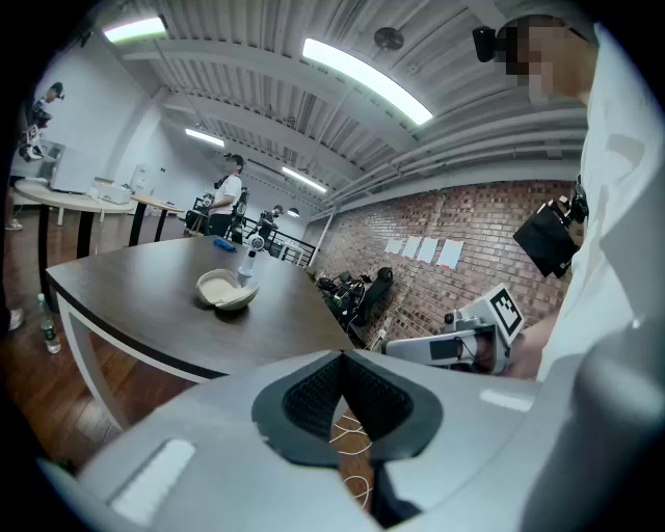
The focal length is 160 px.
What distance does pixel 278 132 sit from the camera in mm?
2482

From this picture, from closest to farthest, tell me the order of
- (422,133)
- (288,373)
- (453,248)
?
1. (288,373)
2. (453,248)
3. (422,133)

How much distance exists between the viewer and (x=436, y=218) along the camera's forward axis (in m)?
1.600

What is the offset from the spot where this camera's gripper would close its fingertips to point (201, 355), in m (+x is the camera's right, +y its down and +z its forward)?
(-0.228, 0.089, 0.079)

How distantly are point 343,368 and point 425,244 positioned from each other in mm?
1882

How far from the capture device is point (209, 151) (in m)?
3.719

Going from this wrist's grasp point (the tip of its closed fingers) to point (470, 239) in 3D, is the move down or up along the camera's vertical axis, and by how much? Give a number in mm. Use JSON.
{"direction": "up", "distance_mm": 322}

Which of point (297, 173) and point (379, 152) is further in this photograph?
point (297, 173)

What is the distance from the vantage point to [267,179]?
4.532 m

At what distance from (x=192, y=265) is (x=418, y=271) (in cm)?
183.3

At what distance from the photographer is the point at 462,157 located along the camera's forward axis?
120.2 centimetres

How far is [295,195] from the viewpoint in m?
4.840

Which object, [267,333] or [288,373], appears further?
[267,333]

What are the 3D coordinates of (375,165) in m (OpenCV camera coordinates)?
(0.803, -2.097, 2.813)

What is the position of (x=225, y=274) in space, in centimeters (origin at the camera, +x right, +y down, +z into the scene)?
(-33.6, 1.9, 42.1)

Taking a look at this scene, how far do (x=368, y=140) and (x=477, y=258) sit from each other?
8.131 feet

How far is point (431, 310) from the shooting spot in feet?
4.325

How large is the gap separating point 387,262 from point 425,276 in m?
0.685

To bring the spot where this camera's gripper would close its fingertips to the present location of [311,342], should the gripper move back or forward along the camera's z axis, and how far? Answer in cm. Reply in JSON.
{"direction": "forward", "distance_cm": 27.8}

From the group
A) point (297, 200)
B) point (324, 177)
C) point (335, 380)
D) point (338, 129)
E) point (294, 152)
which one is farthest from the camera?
point (297, 200)

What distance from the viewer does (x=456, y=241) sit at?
1.306 metres

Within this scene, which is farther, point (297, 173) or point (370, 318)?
point (297, 173)

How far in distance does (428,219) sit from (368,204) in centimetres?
189.5

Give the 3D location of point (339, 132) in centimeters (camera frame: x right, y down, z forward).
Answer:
(5.4, -238.0, 223.5)

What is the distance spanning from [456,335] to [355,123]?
2939 millimetres

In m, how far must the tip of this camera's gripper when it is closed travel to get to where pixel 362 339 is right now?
2.074

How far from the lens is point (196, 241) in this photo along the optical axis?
68.1 cm
